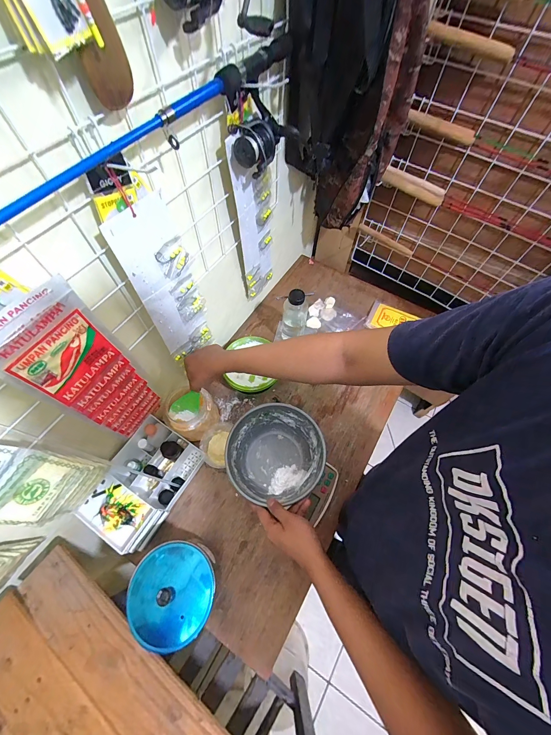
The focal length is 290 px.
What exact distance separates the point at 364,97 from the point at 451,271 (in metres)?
0.520

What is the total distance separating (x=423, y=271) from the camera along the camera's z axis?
87.6 cm

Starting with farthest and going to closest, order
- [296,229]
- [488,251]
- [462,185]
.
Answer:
[296,229] > [488,251] > [462,185]

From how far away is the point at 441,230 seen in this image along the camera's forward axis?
76.0cm

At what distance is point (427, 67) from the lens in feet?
1.822

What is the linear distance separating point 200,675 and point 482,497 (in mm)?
940

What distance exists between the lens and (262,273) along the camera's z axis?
771 mm

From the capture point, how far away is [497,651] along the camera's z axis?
7.73 inches

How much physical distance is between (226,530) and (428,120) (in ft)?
3.206

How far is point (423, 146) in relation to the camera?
0.655m

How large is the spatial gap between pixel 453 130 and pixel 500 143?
95mm

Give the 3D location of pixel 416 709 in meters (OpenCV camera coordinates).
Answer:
(0.152, 0.369, 0.309)

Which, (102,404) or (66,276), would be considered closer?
(66,276)

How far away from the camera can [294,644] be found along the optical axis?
106.2 centimetres

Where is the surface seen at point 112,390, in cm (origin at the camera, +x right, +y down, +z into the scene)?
(-26.3, 3.7, 46.2)

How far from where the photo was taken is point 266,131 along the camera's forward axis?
45.0 cm

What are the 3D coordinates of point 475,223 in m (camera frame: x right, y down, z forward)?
(0.486, -0.351, 0.696)

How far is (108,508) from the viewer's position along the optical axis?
56.9 centimetres

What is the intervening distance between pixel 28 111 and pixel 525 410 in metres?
0.503

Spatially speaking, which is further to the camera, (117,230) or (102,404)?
(102,404)

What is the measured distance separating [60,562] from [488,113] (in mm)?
1165

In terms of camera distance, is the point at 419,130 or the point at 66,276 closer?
the point at 66,276

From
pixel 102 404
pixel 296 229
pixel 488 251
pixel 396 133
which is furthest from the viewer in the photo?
pixel 296 229
